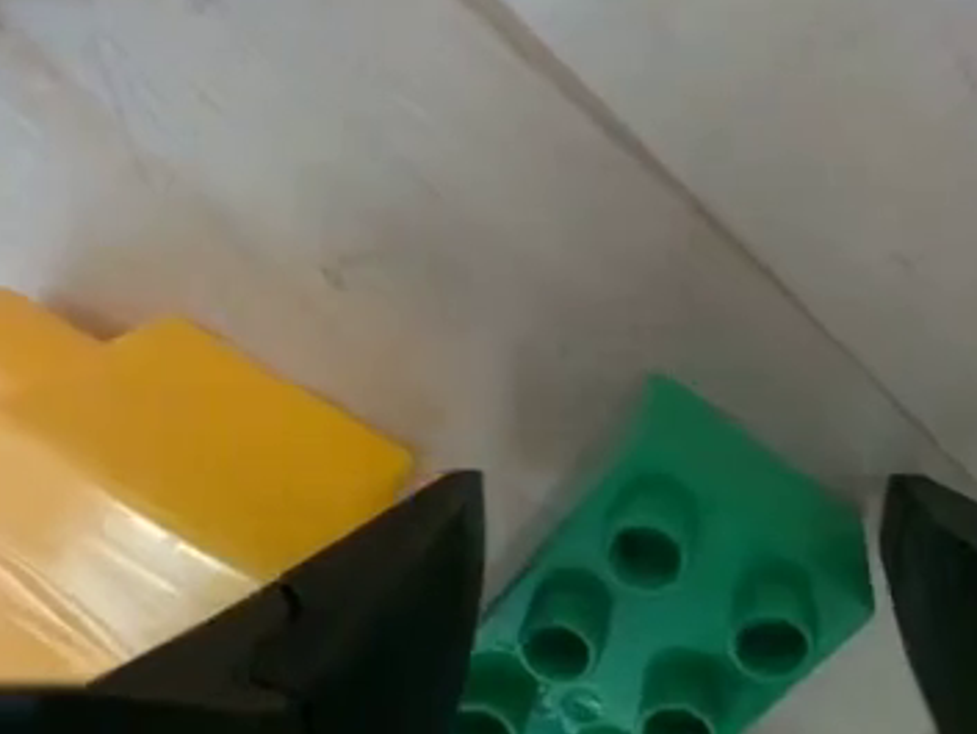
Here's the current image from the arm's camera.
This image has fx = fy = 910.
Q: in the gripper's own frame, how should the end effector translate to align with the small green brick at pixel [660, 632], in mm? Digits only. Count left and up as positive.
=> [5, -6]
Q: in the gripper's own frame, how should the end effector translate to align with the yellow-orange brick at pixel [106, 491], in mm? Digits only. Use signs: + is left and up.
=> [58, 14]
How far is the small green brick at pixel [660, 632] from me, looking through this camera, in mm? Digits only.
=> 97
